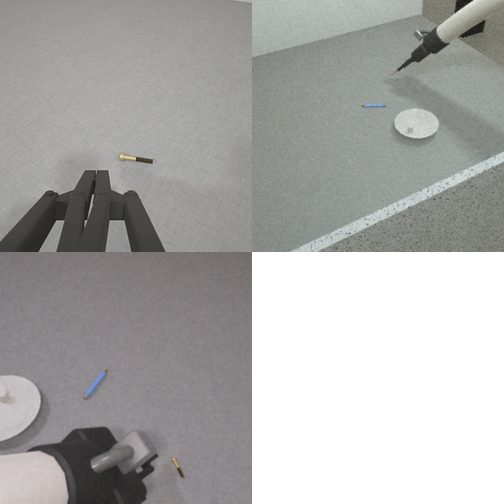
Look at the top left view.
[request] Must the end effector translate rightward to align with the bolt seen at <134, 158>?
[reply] yes
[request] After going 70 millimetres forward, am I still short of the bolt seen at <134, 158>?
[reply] no
